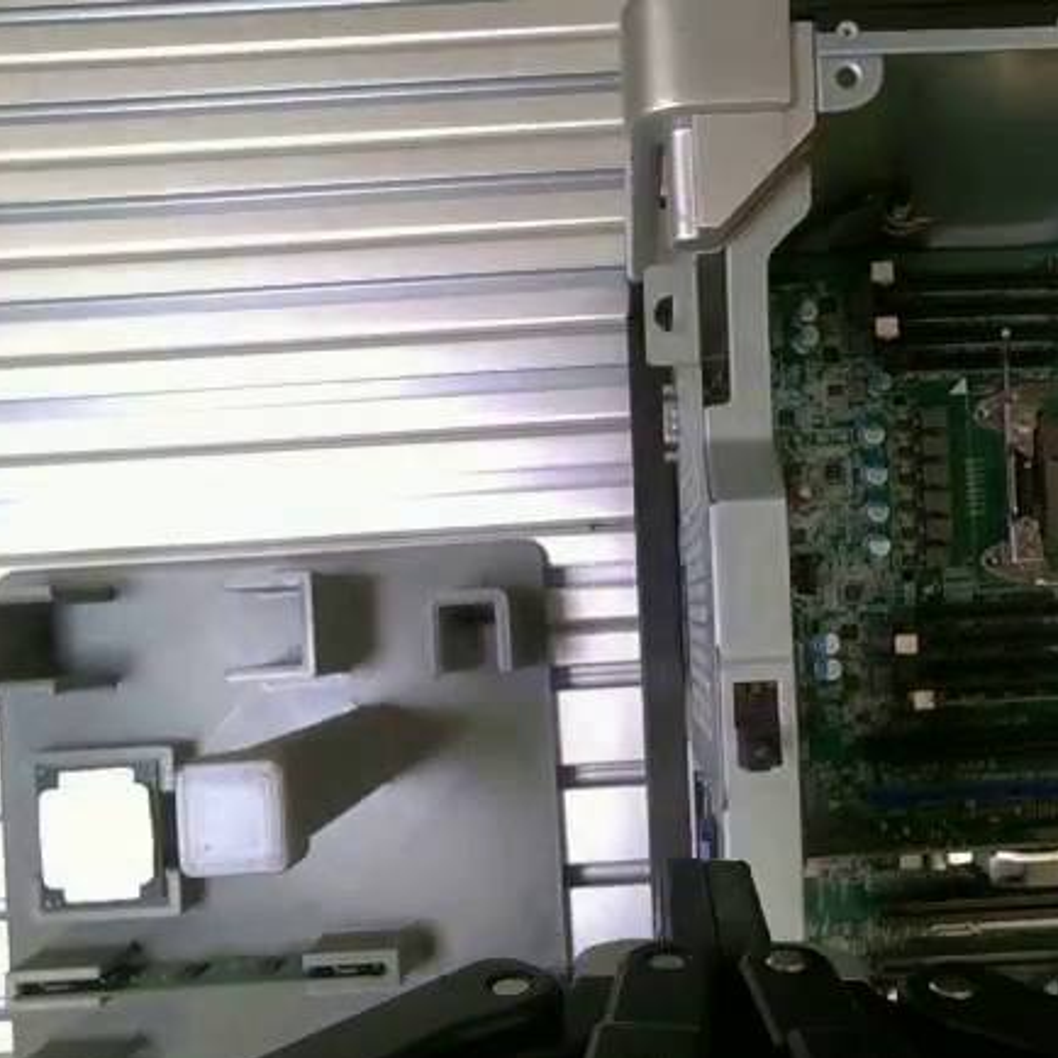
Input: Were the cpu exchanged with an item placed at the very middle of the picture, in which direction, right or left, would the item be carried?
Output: left
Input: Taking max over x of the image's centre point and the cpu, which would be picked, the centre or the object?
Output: the centre
